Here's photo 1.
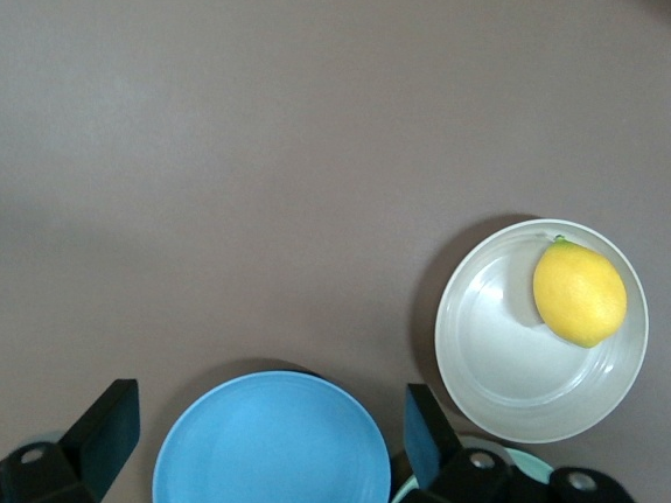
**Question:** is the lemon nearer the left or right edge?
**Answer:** Right.

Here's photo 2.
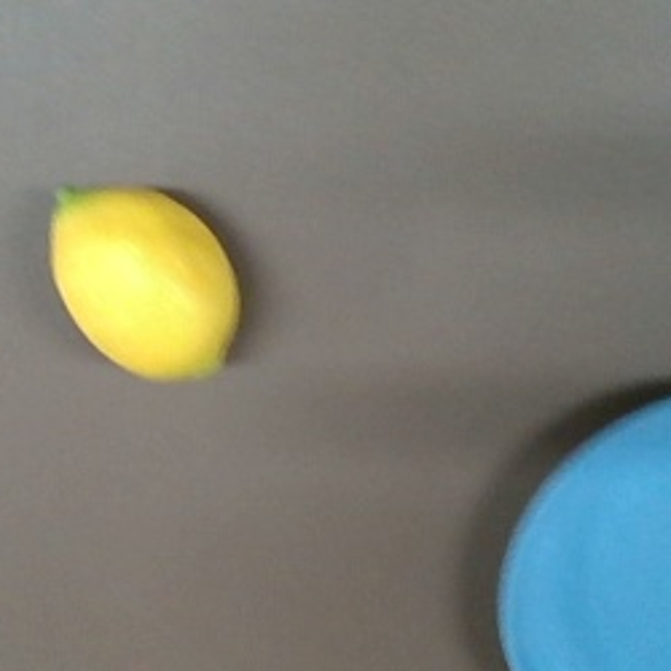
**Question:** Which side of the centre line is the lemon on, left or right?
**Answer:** Left.

